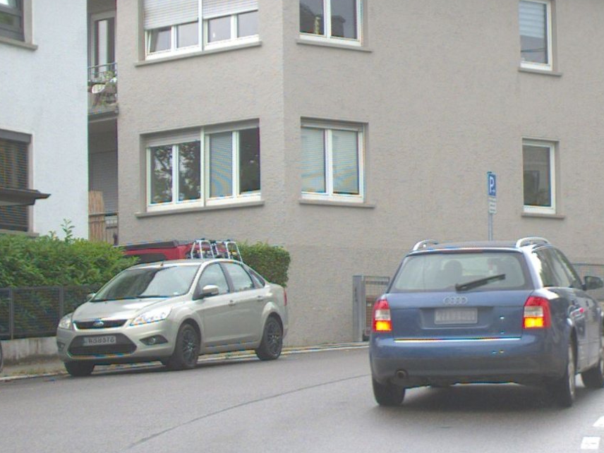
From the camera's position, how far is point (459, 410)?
20.3 m

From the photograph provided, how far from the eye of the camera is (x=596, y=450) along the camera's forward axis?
16552 millimetres

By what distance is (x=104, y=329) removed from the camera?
103 feet

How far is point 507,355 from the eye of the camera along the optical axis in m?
19.5

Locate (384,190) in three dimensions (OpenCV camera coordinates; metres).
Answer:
(1.59, -0.70, 46.86)

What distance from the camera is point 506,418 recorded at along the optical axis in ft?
64.1

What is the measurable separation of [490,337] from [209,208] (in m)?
27.9

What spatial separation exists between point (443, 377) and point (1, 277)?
17.0m

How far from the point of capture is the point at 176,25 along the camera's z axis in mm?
48555

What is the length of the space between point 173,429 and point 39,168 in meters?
20.7

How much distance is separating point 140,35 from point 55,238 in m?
12.1

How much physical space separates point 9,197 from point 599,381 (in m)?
13.8

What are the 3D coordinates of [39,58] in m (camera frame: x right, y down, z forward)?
(-4.17, -2.65, 38.50)

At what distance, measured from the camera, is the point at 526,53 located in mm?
49681

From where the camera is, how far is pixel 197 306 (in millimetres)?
31445

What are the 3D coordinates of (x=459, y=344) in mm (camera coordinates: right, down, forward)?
(1284, 957, 19691)

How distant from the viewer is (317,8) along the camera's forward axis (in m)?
45.7

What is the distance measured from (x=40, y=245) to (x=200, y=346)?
5.84 m
